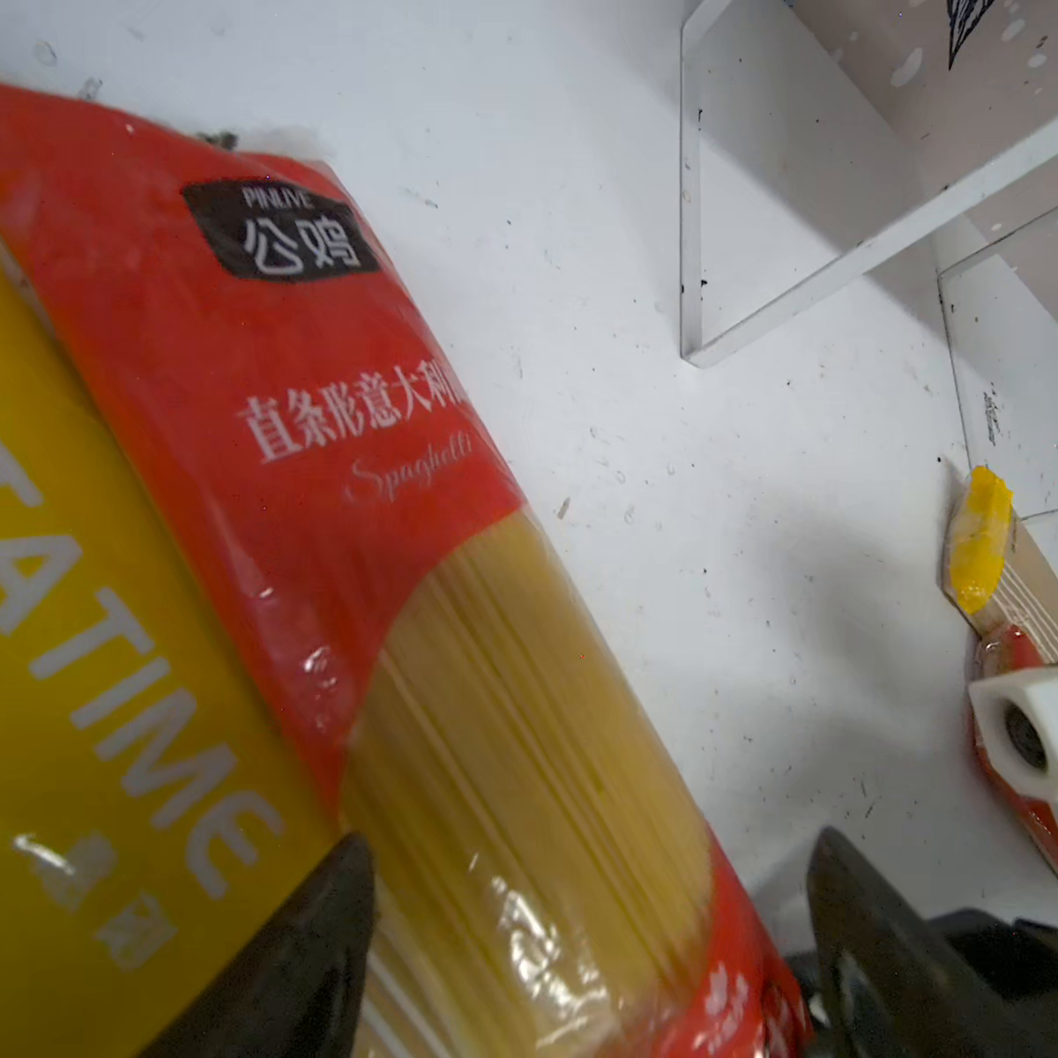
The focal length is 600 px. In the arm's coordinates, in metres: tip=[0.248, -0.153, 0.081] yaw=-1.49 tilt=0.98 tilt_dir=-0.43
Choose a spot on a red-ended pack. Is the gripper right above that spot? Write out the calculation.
Red-ended pack: pixel (541, 861)
Where the gripper would land: (492, 838)
Offset right in the image ≈ 0.012 m
Offset up in the image ≈ -0.005 m
Image right, in the arm's axes = (cos(yaw), sin(yaw)) = (cos(-1.49), sin(-1.49)) = (0.081, -0.997)
Image up, in the arm's axes = (-sin(yaw), cos(yaw)) = (0.997, 0.081)
Move = offset right × image right + offset up × image up = 0.012 × (0.081, -0.997) + (-0.005) × (0.997, 0.081) = (-0.004, -0.012) m
Target = tip + move = (0.248, -0.153) + (-0.004, -0.012) = (0.244, -0.165) m
Distance to move = √((-0.004)² + (-0.012)²) = 0.013 m
Lined up (within 0.02 m)? 0.013 < 0.02, so yes
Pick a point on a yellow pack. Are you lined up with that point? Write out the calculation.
Yellow pack: pixel (36, 824)
Where the gripper would land: (492, 838)
Offset right in the image ≈ -0.070 m
Offset up in the image ≈ 0.005 m
Image right, in the arm's axes = (cos(yaw), sin(yaw)) = (cos(-1.49), sin(-1.49)) = (0.081, -0.997)
Image up, in the arm's axes = (-sin(yaw), cos(yaw)) = (0.997, 0.081)
Move = offset right × image right + offset up × image up = -0.070 × (0.081, -0.997) + 0.005 × (0.997, 0.081) = (-0.001, 0.070) m
Target = tip + move = (0.248, -0.153) + (-0.001, 0.070) = (0.247, -0.083) m
Distance to move = √((-0.001)² + 0.070²) = 0.070 m
Lined up (within 0.02 m)? 0.070 ≥ 0.02, so no
